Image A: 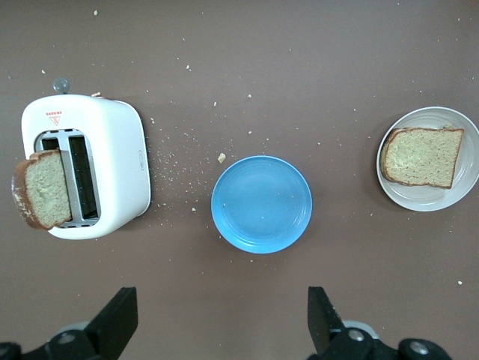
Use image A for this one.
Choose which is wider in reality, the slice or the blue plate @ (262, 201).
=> the blue plate
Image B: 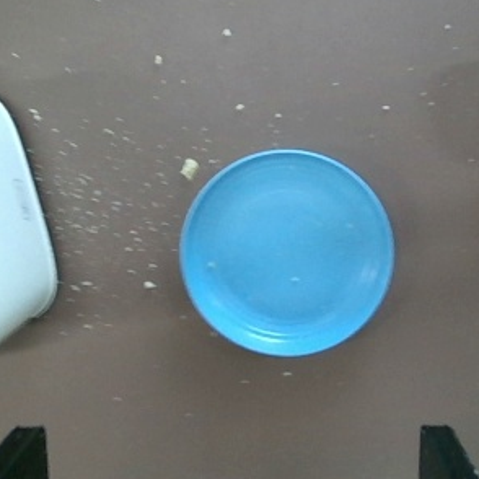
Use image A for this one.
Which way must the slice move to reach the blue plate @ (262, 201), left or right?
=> right
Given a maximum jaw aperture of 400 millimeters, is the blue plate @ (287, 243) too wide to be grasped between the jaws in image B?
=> no
